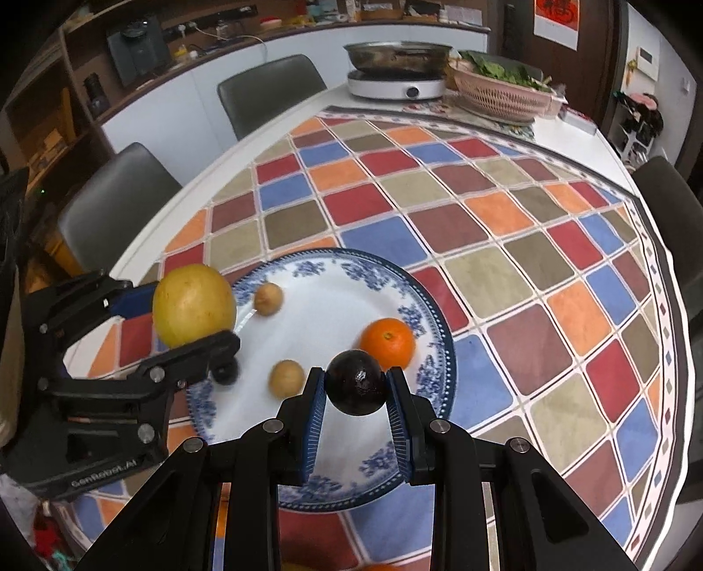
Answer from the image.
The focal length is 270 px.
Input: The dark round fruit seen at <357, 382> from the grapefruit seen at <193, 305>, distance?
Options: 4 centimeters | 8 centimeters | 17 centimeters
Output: 8 centimeters
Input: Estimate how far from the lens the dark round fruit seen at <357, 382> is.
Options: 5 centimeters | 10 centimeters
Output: 10 centimeters
